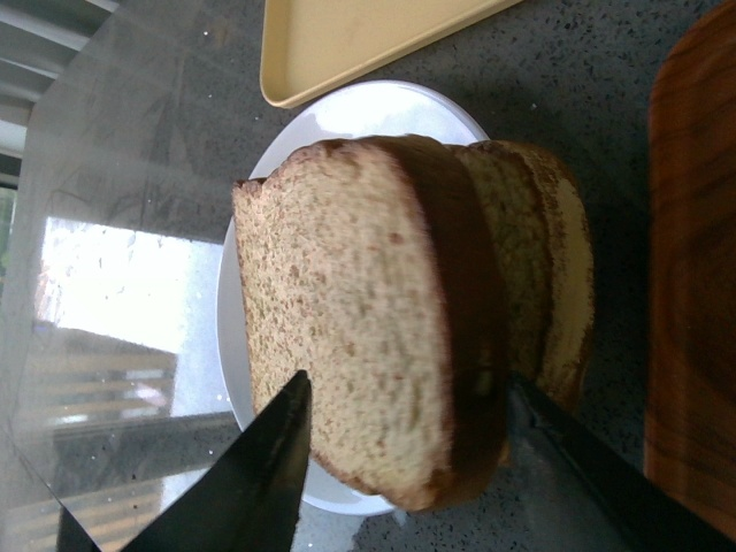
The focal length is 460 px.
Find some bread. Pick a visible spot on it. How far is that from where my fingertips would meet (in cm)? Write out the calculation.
Where the fingertips would meet: at (404, 384), depth ~ 10.0 cm
Bread: at (374, 292), depth ~ 11.9 cm
Forward = object depth - fingertip depth = 11.9 - 10.0 = 1.9 cm
Right of the fingertips ~ -0.6 cm
Down from the fingertips ~ -2.0 cm
Distance = sqrt(forward**2 + right**2 + down**2) = sqrt(1.9**2 + (-0.6)**2 + (-2.0)**2) = 2.8 cm
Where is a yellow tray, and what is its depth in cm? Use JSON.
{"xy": [320, 43], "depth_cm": 29.0}
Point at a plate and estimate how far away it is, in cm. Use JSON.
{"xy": [389, 108], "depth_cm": 21.4}
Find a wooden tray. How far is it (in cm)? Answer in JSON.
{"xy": [691, 407], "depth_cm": 13.6}
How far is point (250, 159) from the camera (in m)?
0.340
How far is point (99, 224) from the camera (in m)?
0.577
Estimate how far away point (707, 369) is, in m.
0.134
